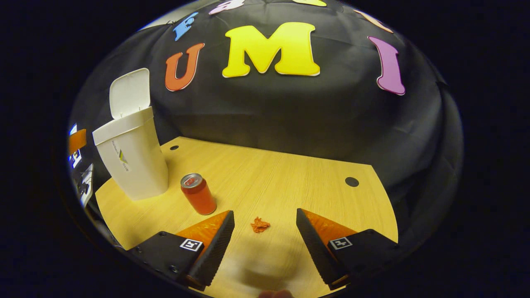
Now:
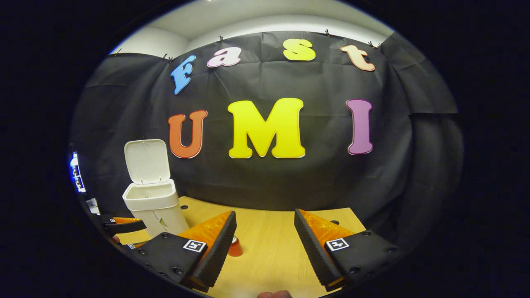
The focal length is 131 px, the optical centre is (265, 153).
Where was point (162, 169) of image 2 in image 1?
[143, 98]
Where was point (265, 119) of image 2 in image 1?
[267, 37]
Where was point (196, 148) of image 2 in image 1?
[189, 77]
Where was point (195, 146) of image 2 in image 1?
[188, 75]
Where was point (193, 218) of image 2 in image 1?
[178, 159]
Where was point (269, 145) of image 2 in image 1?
[271, 60]
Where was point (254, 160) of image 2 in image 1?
[251, 78]
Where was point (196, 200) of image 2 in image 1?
[189, 139]
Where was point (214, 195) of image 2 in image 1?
[206, 130]
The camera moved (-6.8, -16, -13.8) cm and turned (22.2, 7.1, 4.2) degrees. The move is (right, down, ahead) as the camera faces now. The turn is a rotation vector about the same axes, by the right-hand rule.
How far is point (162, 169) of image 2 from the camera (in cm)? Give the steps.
In image 1: (143, 98)
Lens distortion: too large to triangulate
Estimated depth ≈ 43.7 cm
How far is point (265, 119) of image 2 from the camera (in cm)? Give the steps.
In image 1: (267, 37)
Lens distortion: too large to triangulate
Estimated depth ≈ 60.6 cm
